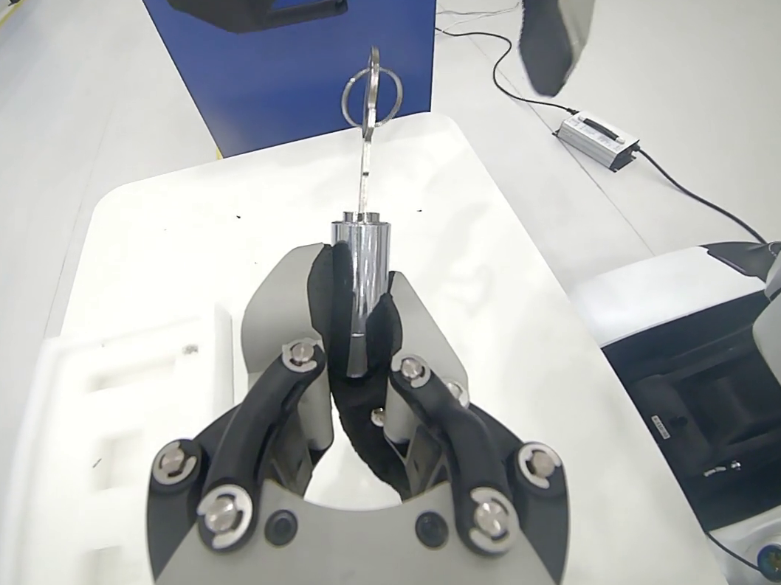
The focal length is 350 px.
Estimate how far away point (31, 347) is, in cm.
113.0
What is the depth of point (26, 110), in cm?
201.0
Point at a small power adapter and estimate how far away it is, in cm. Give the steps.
Location: (588, 134)
Opposite edges: (566, 119), (633, 159)
Span in the image = sqrt((633 - 566)**2 + (159 - 119)**2) = 78 px
Physical span ~ 28.2 cm
Depth = focal length * physical span / span in the image = 350 * 28.2 / 78 = 126.5 cm
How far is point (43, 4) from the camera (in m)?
3.165
